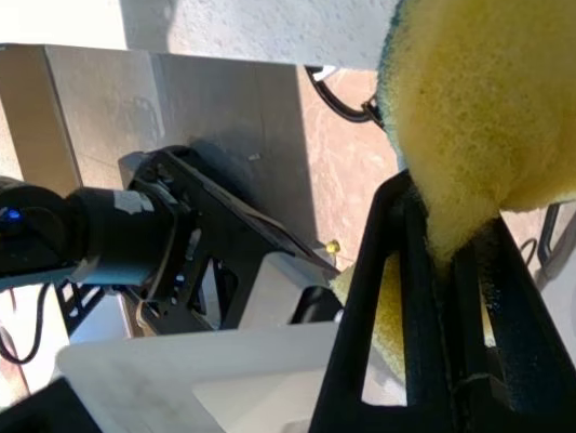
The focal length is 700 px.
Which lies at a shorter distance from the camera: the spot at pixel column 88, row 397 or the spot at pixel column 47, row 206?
The spot at pixel column 88, row 397.
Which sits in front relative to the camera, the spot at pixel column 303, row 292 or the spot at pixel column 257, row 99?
The spot at pixel column 303, row 292.
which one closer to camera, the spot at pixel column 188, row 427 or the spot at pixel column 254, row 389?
The spot at pixel column 188, row 427.
